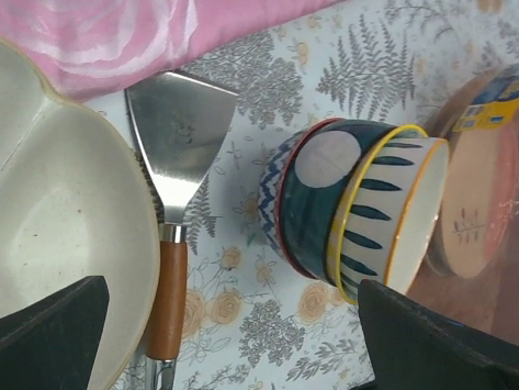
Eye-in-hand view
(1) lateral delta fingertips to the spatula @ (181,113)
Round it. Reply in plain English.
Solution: The lateral offset of the spatula @ (181,113) from the gripper fingertips is 0.03 m to the left.
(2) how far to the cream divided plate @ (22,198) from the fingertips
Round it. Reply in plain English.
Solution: The straight-line distance between the gripper tips and the cream divided plate @ (22,198) is 0.14 m.
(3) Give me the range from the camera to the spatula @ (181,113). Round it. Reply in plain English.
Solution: The spatula @ (181,113) lies at roughly 0.28 m from the camera.
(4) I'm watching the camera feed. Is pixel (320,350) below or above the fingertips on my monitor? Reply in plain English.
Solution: Pixel (320,350) appears below the fingertips in the picture.
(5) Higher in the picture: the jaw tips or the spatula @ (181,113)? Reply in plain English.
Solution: In the picture, the spatula @ (181,113) appears higher than the jaw tips.
